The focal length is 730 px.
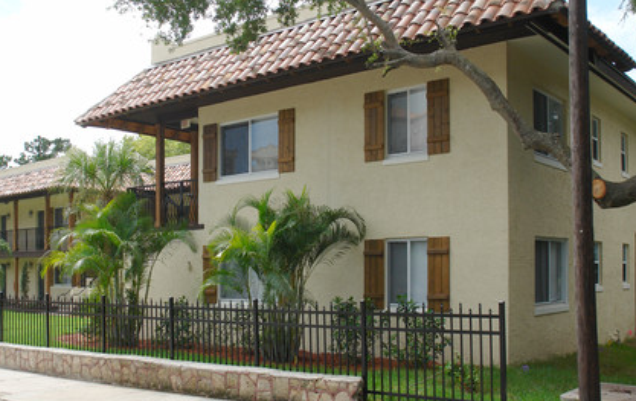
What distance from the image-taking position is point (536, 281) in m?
13.3

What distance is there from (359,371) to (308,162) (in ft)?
16.3

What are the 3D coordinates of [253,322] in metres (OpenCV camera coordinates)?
(-0.90, 1.70, 10.25)

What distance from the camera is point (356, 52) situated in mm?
12623

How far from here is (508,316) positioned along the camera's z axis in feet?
39.2

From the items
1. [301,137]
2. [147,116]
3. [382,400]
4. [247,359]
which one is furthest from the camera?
[147,116]

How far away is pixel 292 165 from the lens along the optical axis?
14.8 m

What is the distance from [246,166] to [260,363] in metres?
6.16

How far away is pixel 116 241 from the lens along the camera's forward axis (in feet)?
49.0

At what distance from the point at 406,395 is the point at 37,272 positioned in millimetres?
29272

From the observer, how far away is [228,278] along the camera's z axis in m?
13.2

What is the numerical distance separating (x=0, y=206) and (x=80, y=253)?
25211mm

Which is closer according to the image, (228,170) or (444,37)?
(444,37)

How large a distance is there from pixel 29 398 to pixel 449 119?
316 inches

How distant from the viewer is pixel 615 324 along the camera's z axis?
1664cm

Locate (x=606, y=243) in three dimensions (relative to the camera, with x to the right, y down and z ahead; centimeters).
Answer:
(629, 93, 1638)

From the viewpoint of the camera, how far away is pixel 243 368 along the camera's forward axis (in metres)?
10.1

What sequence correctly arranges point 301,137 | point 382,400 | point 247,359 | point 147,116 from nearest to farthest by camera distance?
point 382,400 < point 247,359 < point 301,137 < point 147,116

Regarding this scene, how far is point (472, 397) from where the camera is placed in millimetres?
8606

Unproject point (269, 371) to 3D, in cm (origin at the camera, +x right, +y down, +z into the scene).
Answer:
(-65, 227, 976)

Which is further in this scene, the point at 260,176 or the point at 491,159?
the point at 260,176

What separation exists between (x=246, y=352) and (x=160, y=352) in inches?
62.8
